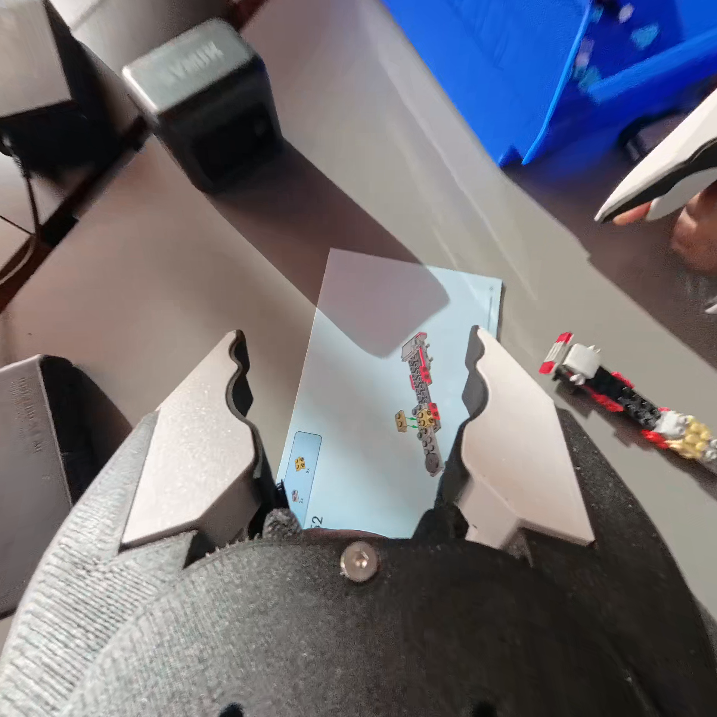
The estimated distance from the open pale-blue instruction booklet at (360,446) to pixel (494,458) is 127 millimetres.
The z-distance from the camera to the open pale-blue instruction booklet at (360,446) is 191 millimetres.
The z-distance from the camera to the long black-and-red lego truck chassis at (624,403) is 191 millimetres.
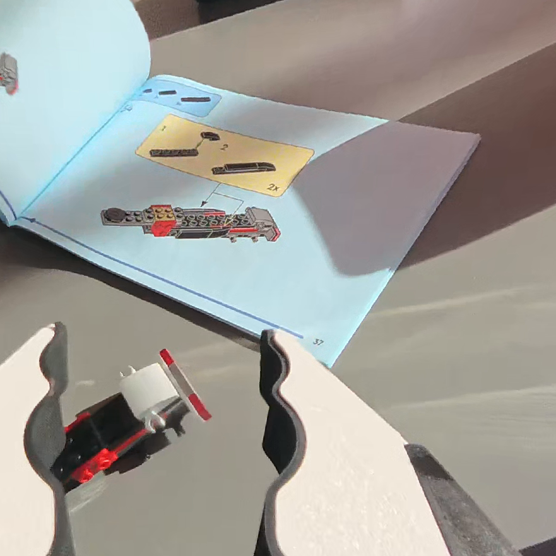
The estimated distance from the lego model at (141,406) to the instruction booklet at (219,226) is 104 millimetres.
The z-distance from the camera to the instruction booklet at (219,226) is 242 millimetres.
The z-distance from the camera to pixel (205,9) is 375 millimetres.
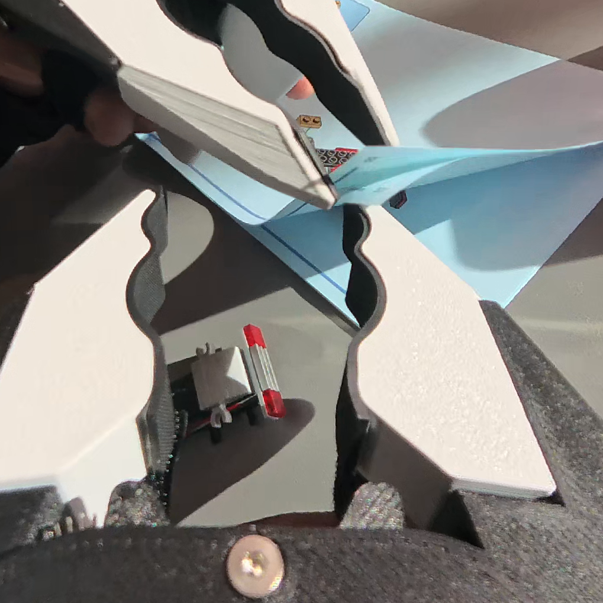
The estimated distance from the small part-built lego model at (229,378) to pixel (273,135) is 80 millimetres.
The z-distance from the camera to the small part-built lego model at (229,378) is 158 millimetres.
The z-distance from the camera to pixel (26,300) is 86 millimetres.
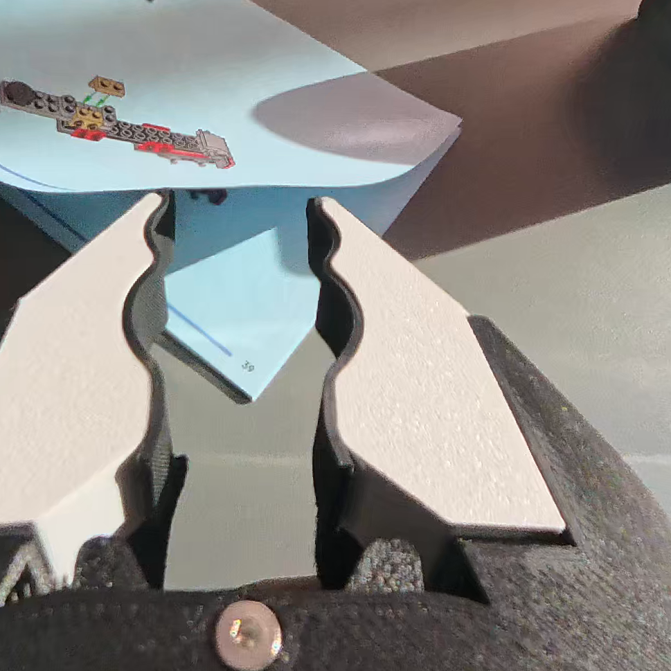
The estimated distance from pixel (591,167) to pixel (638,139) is 25 millimetres.
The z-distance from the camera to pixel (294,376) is 170 millimetres.
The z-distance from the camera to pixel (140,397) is 77 millimetres.
